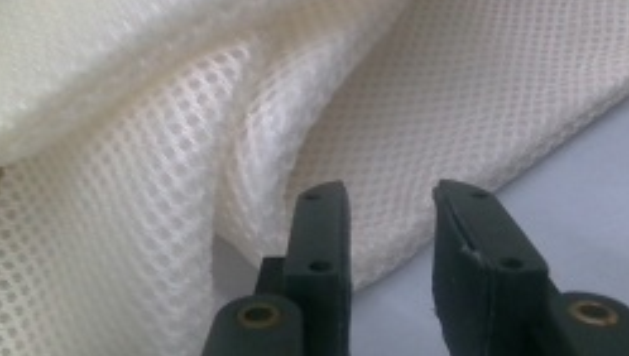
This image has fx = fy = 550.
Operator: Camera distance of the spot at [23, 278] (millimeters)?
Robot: Somewhere near 127 millimeters.
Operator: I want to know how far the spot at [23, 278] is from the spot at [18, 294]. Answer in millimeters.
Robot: 3 millimeters
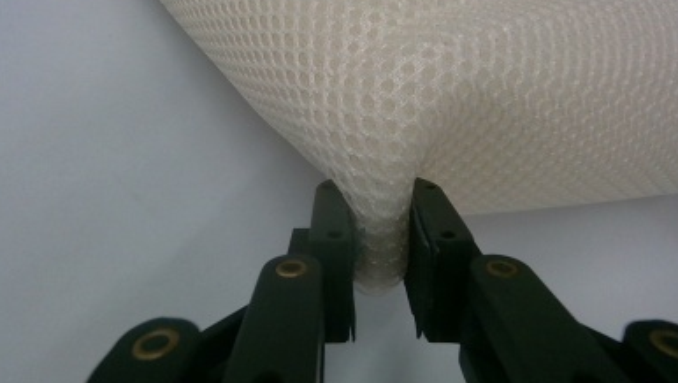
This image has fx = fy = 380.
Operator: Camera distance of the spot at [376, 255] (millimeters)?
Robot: Somewhere near 96 millimeters.
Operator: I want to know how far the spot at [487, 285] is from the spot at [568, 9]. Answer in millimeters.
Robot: 95 millimeters
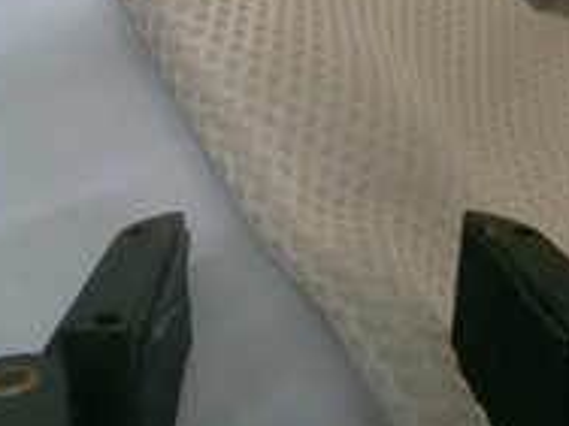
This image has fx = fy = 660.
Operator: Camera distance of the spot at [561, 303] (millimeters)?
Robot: Somewhere near 74 millimeters.
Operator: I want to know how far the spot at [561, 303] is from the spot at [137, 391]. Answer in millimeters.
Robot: 48 millimeters
